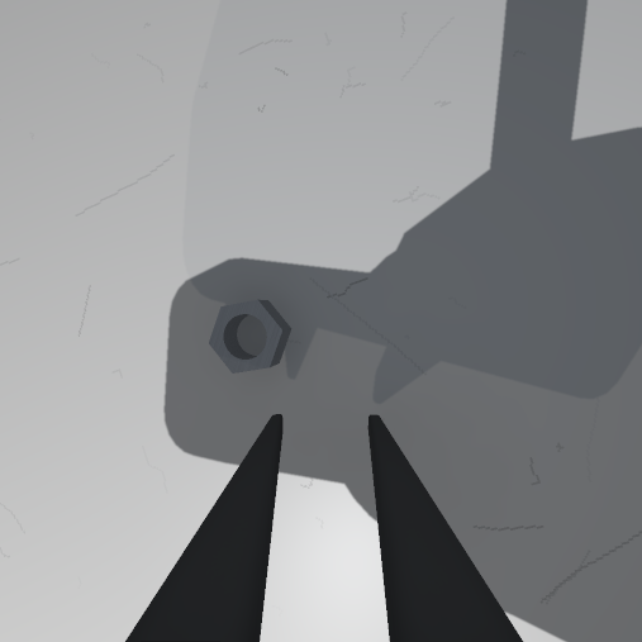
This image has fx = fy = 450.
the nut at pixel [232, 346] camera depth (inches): 5.2
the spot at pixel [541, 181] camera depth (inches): 4.7
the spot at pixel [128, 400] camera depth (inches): 5.7
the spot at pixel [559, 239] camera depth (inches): 4.7
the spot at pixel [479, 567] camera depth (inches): 4.9
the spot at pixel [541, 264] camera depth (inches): 4.7
